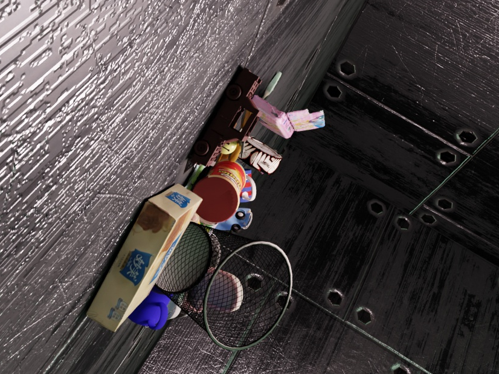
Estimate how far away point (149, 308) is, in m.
1.04
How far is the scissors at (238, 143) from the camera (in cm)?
105.5
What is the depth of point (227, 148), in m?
1.18
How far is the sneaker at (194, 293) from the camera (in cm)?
139.7
